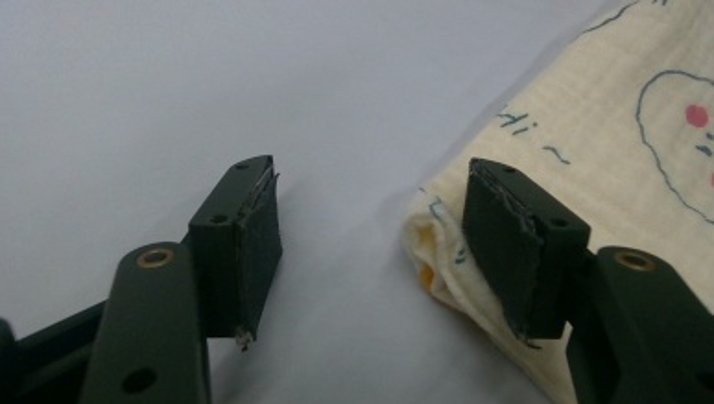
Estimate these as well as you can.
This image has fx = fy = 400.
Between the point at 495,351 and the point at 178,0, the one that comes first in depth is the point at 495,351.
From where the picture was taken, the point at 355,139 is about 12.6 centimeters away.
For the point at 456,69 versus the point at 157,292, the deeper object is the point at 456,69.
